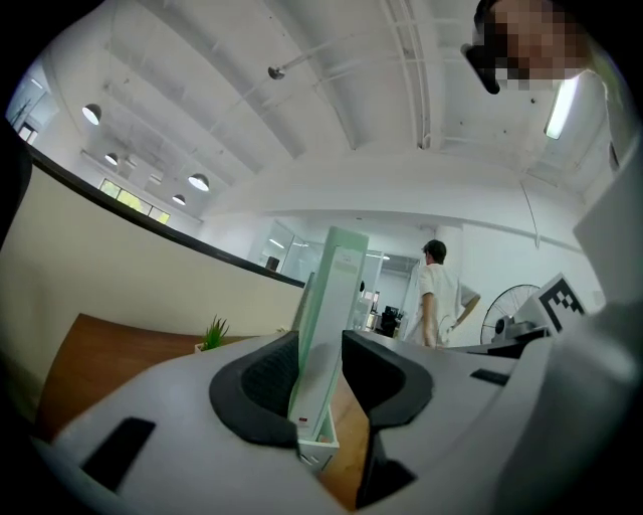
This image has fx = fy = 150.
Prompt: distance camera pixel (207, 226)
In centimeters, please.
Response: 473

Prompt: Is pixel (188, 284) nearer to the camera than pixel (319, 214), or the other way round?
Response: pixel (188, 284)

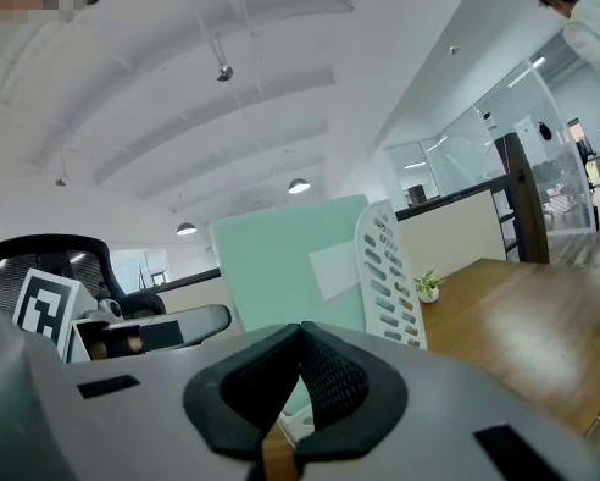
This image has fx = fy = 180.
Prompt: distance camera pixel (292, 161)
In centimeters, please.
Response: 498

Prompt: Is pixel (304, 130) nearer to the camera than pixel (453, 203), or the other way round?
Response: pixel (453, 203)

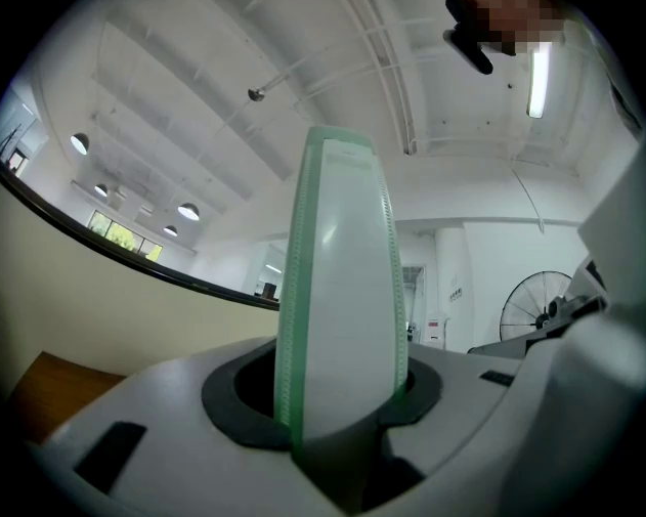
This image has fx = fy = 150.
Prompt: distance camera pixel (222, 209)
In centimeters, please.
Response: 441

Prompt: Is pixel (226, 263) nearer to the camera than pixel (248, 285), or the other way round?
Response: pixel (248, 285)

